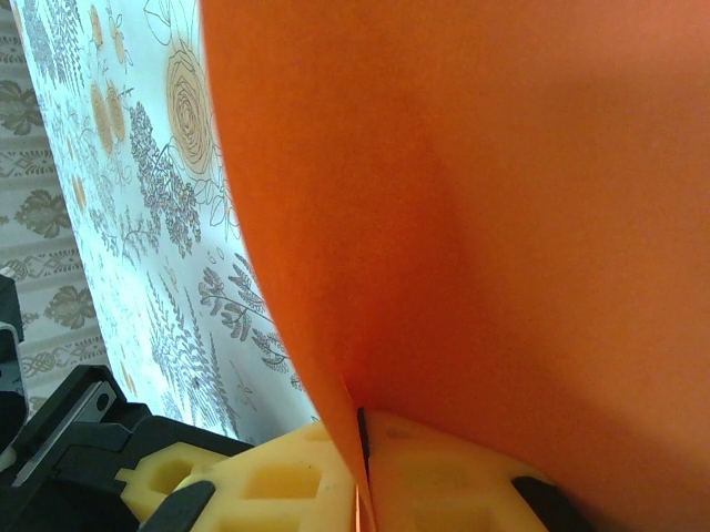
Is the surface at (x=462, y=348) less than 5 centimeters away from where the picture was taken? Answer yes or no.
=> No.
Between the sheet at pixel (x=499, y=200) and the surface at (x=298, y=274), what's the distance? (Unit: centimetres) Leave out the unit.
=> 4
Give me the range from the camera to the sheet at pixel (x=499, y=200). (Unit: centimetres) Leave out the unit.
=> 6
